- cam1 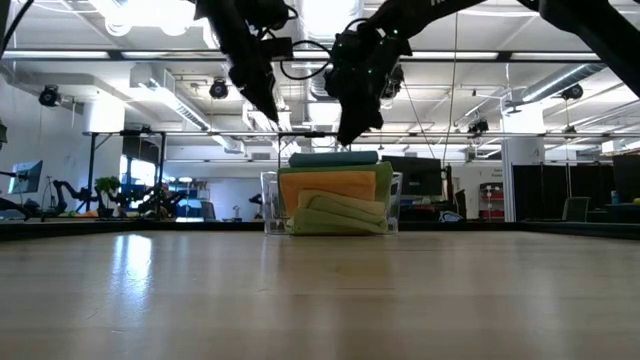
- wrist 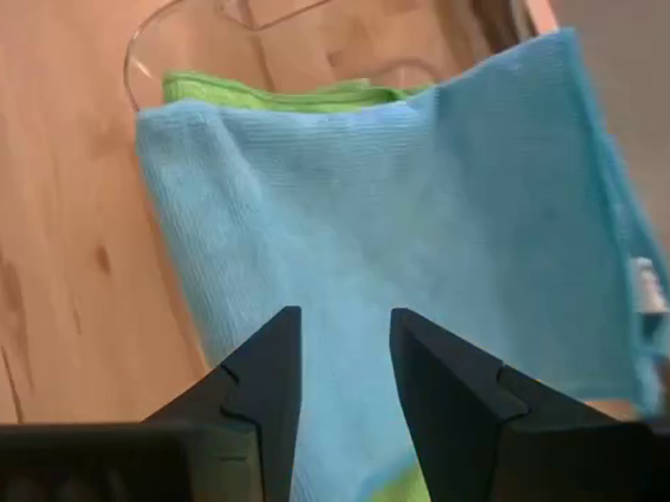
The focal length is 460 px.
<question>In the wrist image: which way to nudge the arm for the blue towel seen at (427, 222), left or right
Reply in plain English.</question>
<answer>Horizontally, the blue towel seen at (427, 222) is offset from the gripper to the right.</answer>
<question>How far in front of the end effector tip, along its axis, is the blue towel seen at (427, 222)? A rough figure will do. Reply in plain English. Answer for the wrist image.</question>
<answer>For the fingertips to be even with the blue towel seen at (427, 222), the arm must advance 101 millimeters.</answer>
